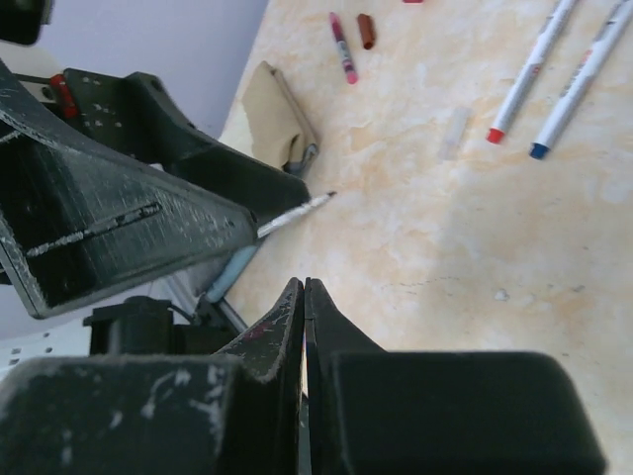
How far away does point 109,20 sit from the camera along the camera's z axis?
543 mm

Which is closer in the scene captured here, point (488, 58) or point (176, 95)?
point (488, 58)

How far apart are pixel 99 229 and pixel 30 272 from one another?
0.085 feet

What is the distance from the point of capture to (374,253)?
0.333 m

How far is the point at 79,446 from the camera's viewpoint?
3.0 centimetres

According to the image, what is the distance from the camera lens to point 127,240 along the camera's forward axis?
0.454ft

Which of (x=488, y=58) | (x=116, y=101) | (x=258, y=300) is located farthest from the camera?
(x=258, y=300)

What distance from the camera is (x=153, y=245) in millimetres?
137

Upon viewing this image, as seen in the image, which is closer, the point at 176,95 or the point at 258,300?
the point at 258,300

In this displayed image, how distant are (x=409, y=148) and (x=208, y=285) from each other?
0.318 meters

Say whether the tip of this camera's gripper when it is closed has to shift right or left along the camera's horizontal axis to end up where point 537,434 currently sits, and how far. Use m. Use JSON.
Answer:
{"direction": "right", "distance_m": 0.021}

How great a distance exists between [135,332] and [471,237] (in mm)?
314

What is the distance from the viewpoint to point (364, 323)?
32.5 centimetres

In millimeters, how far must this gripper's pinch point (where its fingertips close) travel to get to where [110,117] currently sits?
141

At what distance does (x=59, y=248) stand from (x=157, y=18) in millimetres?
568

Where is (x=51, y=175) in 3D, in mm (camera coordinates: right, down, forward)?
(-94, -23, 136)

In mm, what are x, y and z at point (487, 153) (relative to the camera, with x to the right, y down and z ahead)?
(121, -62, 273)

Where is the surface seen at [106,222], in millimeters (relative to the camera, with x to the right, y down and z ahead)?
(-75, -7, 138)

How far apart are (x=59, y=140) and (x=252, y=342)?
0.098 m

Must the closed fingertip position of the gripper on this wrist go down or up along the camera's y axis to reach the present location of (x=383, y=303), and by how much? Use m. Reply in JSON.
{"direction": "down", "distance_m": 0.031}

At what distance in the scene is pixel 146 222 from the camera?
13.5 centimetres

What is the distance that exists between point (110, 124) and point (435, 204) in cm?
22.3

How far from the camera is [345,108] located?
1.320ft

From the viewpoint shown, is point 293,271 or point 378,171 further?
point 293,271

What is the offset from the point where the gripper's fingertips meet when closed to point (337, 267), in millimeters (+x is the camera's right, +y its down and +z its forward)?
(24, 5, 214)

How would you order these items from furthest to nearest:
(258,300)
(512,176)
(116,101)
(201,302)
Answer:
(201,302) → (258,300) → (512,176) → (116,101)

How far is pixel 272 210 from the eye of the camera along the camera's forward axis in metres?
0.215
